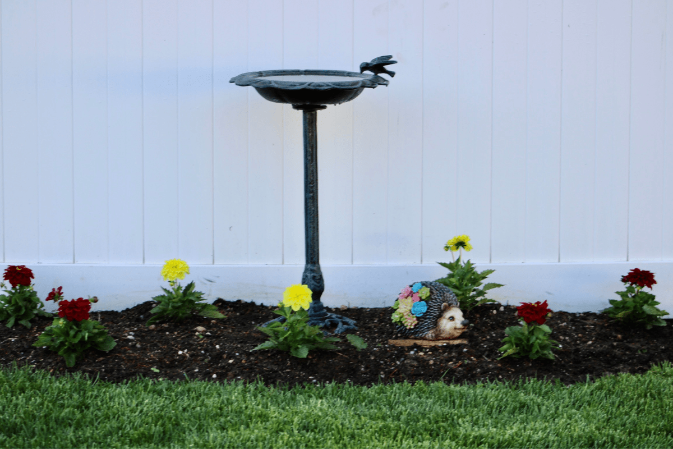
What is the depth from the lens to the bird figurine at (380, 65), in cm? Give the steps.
Edge pixels: (359, 67), (394, 72)
Actual size across the line of sight ≈ 21.3 cm
Size in the image = √((394 − 359)² + (72 − 67)²) = 35 px
Focal length ≈ 590 px
Depth = focal length × actual size ÷ size in the image = 590 × 21.3 ÷ 35 = 359.1 cm
